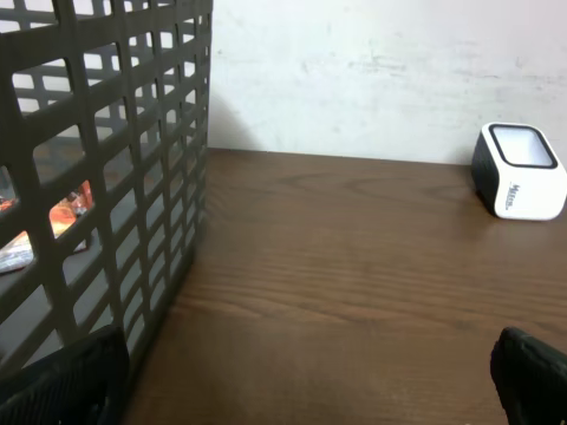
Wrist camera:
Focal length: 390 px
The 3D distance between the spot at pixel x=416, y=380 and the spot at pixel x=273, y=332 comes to 11.4 cm.
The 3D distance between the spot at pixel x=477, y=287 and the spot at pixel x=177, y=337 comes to 27.4 cm.
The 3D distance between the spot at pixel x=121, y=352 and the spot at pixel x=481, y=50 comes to 55.9 cm.
